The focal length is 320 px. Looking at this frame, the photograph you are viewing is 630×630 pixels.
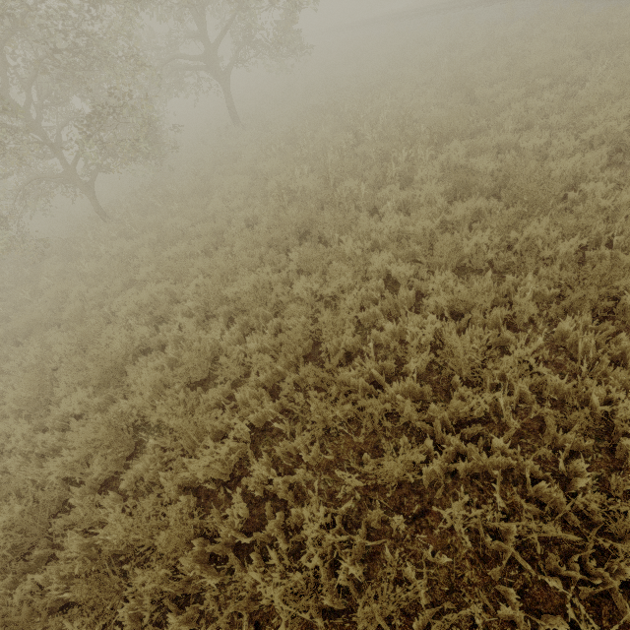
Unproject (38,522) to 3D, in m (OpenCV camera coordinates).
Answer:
(-3.60, 2.70, 4.10)

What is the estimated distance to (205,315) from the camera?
6.56 meters

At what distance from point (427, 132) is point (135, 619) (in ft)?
33.6

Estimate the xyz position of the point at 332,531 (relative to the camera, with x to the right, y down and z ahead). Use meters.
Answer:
(0.16, 2.01, 2.94)

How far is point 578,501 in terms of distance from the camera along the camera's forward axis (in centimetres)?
264

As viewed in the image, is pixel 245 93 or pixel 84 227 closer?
pixel 84 227

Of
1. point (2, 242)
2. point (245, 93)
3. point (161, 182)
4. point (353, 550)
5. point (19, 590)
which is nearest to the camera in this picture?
point (353, 550)

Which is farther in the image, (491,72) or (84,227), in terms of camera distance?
(84,227)

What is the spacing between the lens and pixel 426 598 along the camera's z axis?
260cm

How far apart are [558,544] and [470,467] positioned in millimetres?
824

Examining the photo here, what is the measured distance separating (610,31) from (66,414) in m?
16.7

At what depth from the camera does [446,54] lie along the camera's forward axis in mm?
13148

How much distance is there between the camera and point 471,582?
104 inches

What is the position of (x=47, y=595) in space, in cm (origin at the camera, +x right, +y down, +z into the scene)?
(-287, 300, 338)

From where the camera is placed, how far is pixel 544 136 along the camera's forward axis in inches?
261

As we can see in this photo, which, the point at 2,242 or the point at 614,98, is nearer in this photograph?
the point at 614,98

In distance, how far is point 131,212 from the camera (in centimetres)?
1081

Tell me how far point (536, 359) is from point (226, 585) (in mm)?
4245

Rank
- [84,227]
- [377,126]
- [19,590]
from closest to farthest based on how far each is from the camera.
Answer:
[19,590]
[377,126]
[84,227]

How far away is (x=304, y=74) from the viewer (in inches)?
799

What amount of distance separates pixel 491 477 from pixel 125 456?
485cm

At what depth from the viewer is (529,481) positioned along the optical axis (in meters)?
2.80

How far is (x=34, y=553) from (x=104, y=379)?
2.65 m
